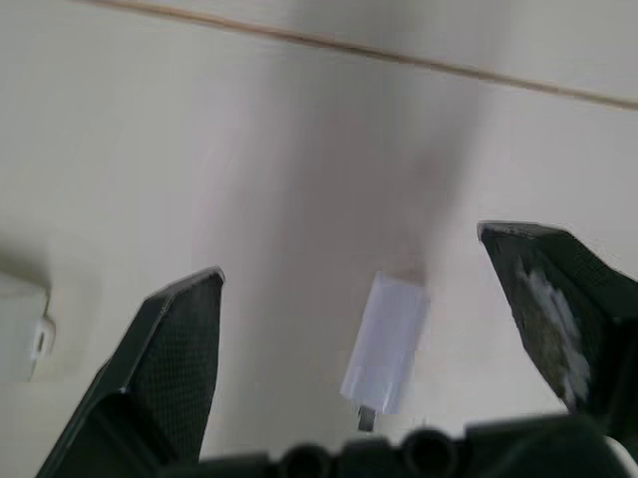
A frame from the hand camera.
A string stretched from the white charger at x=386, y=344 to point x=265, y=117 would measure 11 centimeters.
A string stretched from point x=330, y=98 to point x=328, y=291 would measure 9 centimeters.
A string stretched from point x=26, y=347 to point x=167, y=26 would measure 17 centimeters.
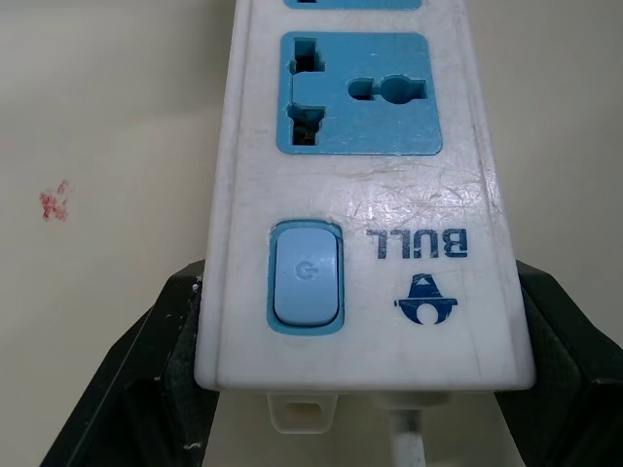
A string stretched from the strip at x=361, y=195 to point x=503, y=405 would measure 5 centimeters.
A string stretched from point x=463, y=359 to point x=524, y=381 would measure 1 centimeter.
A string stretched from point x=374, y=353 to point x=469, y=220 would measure 3 centimeters.
